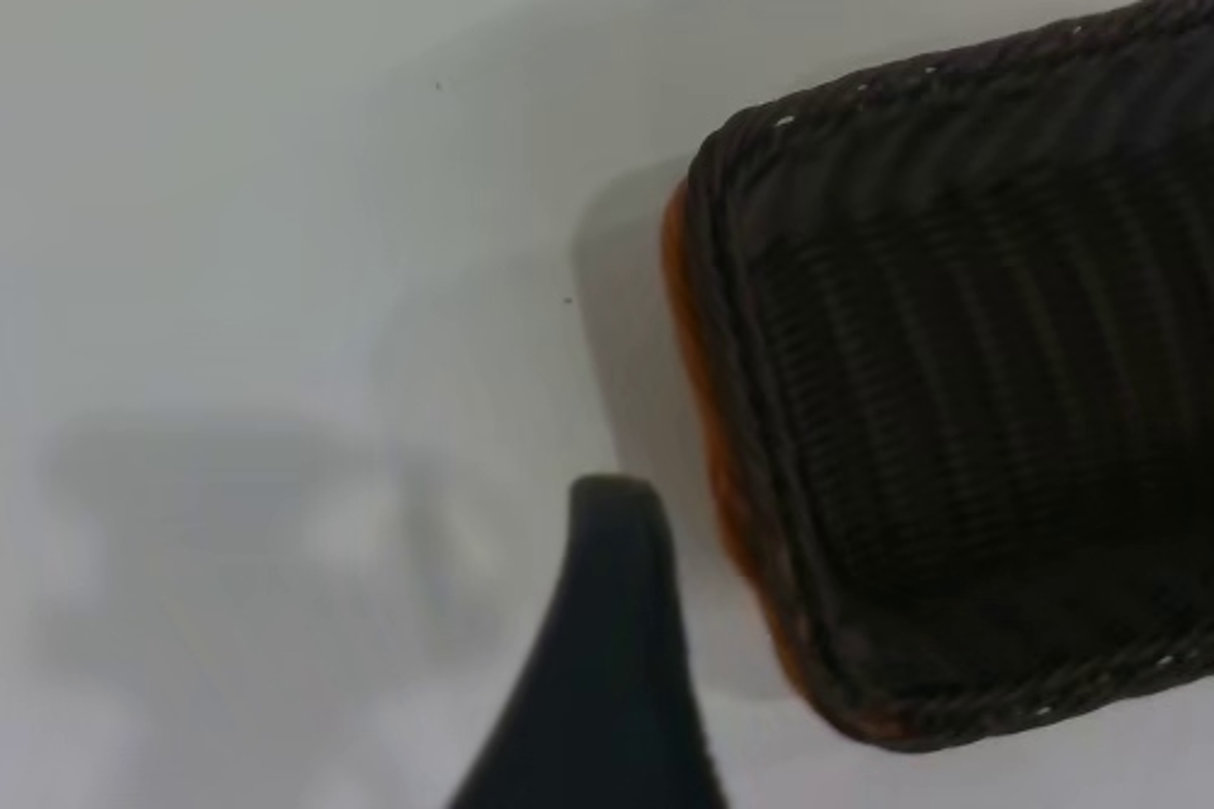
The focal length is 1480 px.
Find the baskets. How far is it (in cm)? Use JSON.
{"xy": [989, 400], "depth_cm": 53.3}
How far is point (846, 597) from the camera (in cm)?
51.1
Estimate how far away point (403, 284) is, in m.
0.584
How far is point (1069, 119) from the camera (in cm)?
51.1
